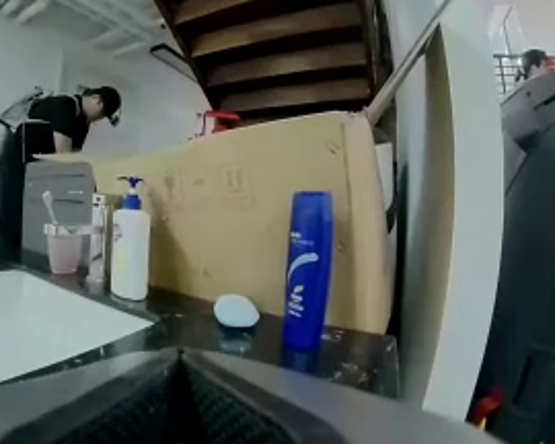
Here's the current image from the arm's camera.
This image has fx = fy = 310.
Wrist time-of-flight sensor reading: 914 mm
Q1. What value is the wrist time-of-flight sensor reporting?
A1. The wrist time-of-flight sensor is reporting 914 mm.

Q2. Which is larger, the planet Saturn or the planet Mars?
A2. Saturn

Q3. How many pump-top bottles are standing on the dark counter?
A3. One

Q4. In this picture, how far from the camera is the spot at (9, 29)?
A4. 1.70 m

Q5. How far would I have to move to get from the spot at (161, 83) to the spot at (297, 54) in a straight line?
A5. 1.99 m

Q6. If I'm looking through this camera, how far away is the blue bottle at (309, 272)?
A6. 0.36 m

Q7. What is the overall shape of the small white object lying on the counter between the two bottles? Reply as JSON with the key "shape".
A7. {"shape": "oval"}

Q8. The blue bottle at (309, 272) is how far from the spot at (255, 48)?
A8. 2.16 m

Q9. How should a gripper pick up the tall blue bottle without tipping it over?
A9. Grip it gently around the middle from both sides and lift it straight up.

